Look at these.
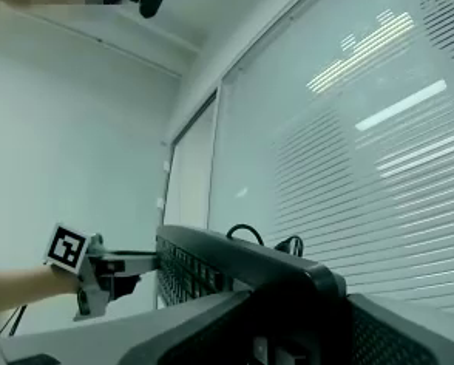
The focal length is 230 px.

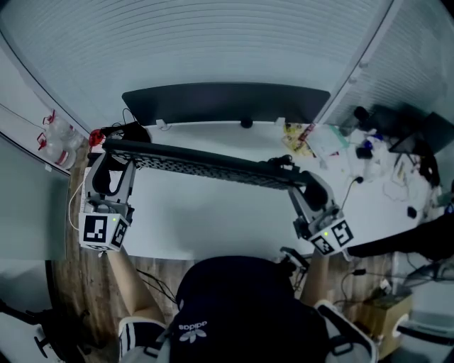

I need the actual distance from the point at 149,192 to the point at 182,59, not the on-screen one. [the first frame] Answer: approximately 1.58 meters
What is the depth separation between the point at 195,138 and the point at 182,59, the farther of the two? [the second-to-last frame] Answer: approximately 0.75 meters
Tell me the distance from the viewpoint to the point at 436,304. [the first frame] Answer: approximately 0.27 meters
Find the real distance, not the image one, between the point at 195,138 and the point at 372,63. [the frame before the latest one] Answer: approximately 1.47 meters
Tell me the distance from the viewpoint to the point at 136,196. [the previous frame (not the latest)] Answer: approximately 2.00 meters
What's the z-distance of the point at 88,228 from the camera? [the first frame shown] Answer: approximately 1.75 meters
